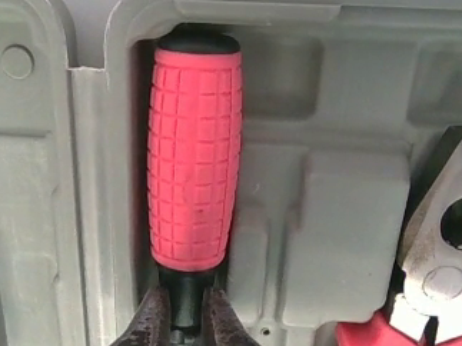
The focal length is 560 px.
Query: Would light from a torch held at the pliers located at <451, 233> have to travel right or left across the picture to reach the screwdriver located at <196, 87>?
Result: left
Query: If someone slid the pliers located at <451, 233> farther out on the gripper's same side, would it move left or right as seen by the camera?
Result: right
